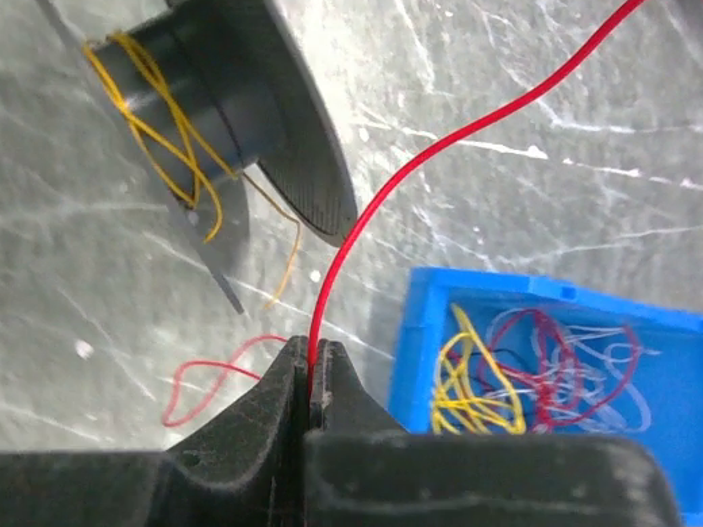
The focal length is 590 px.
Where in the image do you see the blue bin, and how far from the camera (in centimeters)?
(568,293), 37.9 centimeters

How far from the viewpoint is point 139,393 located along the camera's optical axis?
370 mm

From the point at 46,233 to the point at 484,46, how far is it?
1.189 ft

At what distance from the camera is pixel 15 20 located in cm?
34.7

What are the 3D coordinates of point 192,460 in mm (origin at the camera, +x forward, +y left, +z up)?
(74, 21, -25)

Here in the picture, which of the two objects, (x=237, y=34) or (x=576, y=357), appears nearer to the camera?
(x=237, y=34)

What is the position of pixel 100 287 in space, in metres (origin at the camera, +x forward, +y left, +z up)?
(0.362, 0.157, -0.015)

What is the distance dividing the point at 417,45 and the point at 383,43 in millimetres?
30

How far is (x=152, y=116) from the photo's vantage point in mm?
244

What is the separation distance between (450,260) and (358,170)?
0.342 feet

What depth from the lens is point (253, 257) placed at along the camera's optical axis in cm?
40.3

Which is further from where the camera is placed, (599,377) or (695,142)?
(695,142)

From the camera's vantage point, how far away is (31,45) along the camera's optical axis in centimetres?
35.0

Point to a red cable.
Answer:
[387, 191]

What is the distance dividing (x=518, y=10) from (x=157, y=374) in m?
0.414

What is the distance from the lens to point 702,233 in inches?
23.58

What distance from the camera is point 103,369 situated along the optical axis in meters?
0.362

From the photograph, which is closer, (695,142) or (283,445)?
(283,445)

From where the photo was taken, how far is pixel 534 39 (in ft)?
1.679
